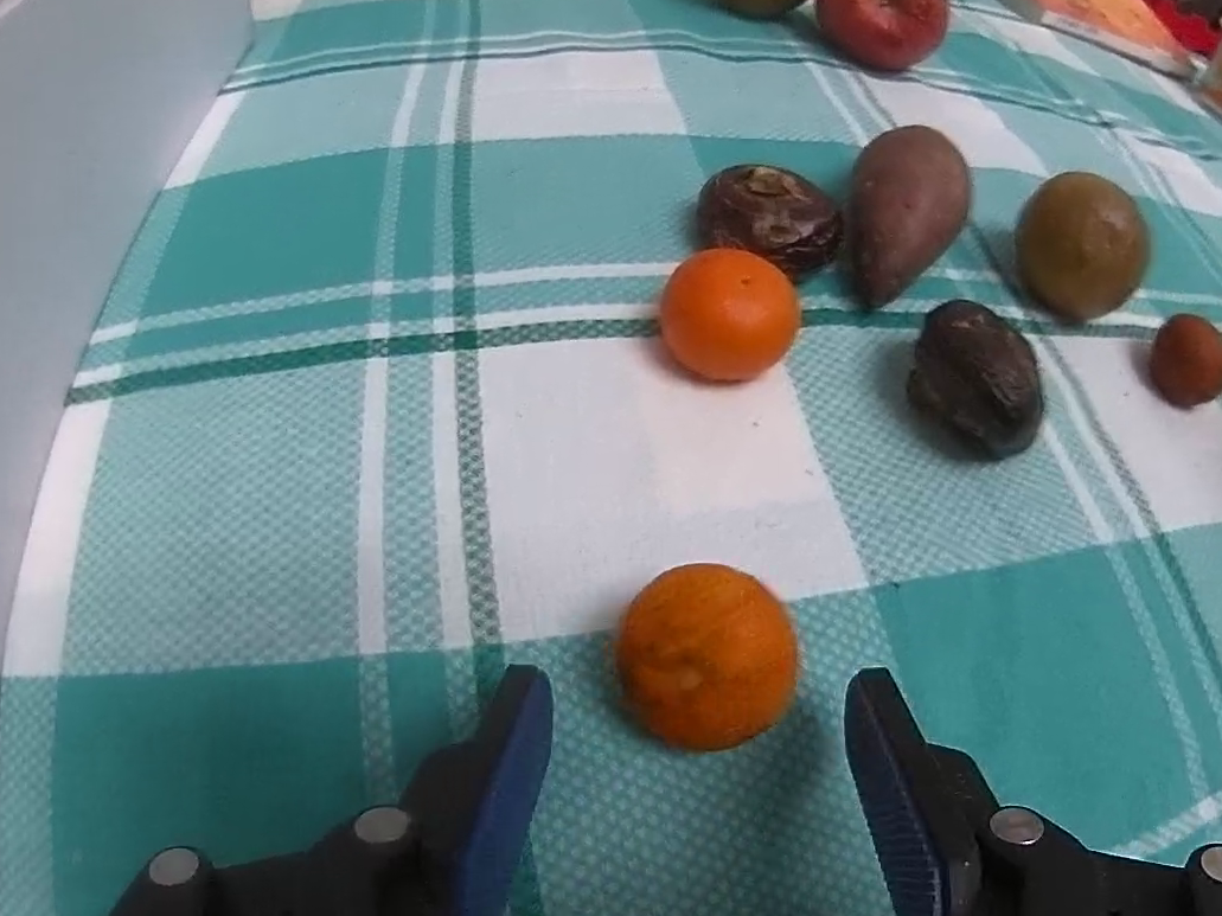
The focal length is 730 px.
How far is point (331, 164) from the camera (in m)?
0.21
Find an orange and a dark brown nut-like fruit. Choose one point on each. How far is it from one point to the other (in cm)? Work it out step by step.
Orange: at (705, 645), depth ≈ 11.5 cm
Dark brown nut-like fruit: at (976, 372), depth ≈ 15.8 cm
Gap in the image plane ≈ 8.2 cm
Depth gap = 15.8 - 11.5 = 4.3 cm
Straight-line distance = √(gap in the image plane² + depth gap²) = √(8.2² + 4.3²) = 9.3 cm
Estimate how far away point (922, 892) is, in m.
0.07
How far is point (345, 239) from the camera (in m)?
0.19
